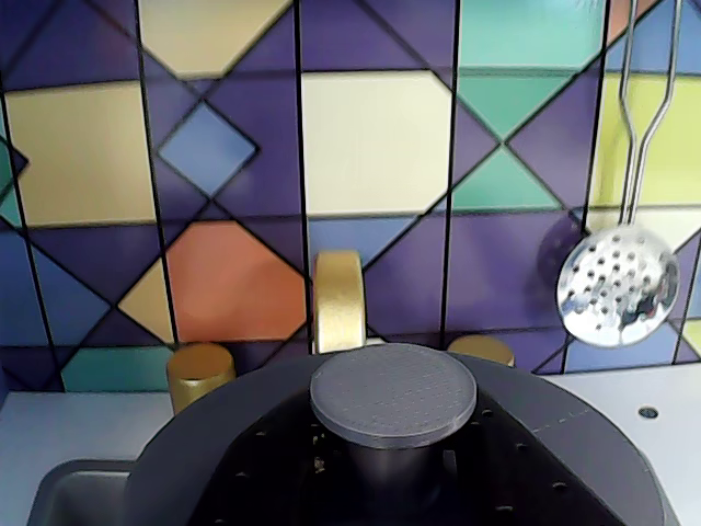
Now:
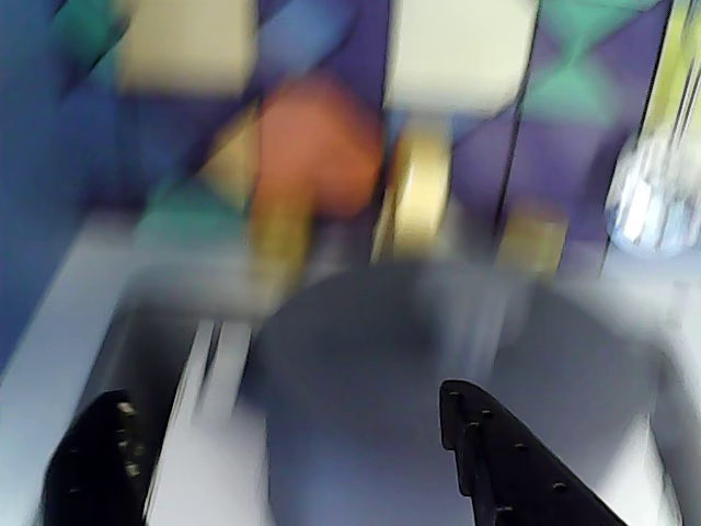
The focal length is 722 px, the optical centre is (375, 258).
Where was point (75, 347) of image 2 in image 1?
out of view
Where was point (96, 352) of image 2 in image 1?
out of view
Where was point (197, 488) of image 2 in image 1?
out of view
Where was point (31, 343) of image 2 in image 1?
out of view
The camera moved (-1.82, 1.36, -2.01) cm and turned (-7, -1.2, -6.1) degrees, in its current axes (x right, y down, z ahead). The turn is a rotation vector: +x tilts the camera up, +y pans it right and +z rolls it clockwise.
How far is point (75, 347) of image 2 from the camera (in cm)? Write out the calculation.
Same point in image 1: out of view, so can't triangulate
Estimated depth ≈ 26.7 cm
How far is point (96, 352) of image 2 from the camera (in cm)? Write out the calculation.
Same point in image 1: out of view, so can't triangulate
Estimated depth ≈ 26.6 cm
